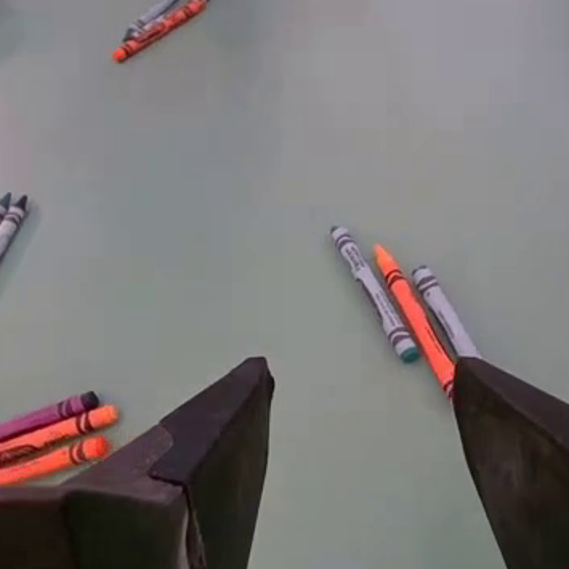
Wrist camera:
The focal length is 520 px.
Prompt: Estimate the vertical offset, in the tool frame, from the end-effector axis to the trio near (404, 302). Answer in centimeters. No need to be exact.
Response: 3 cm down

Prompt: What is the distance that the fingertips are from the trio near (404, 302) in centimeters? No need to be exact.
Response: approx. 13 cm

